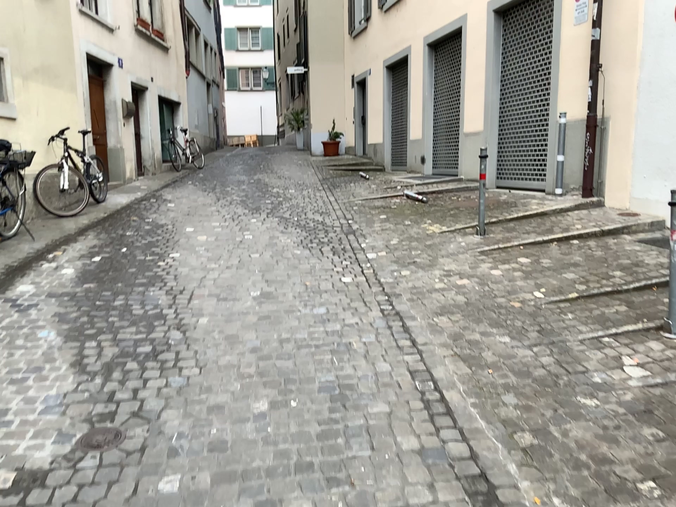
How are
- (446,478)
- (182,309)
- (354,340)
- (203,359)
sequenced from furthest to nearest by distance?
1. (182,309)
2. (354,340)
3. (203,359)
4. (446,478)

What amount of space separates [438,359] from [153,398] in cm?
148

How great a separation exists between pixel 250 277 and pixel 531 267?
7.50 ft

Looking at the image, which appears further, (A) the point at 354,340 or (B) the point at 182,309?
(B) the point at 182,309

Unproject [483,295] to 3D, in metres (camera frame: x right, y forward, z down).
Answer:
(1.07, 4.00, 0.30)

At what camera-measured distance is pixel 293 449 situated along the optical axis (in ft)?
7.45

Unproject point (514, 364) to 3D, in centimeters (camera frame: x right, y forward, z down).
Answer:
(97, 298, 59)

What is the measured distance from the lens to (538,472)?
2129mm

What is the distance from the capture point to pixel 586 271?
4438 millimetres

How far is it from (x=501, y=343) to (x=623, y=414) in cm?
83

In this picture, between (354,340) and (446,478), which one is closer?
(446,478)

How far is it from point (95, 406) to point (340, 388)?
115 cm

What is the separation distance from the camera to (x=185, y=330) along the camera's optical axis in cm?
344

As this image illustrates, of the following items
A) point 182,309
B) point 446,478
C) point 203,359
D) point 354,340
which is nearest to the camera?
point 446,478

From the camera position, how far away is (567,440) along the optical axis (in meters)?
2.31

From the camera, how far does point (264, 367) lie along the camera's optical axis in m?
2.96

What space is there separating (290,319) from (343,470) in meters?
1.56

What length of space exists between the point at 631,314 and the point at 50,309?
3.86m

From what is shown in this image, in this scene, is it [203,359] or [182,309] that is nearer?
[203,359]

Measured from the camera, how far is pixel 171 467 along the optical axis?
2.16 m

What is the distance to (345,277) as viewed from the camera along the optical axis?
4.50 m

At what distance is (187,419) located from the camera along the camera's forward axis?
8.15ft

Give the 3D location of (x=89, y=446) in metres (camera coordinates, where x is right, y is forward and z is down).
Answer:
(-0.99, 2.30, 0.79)
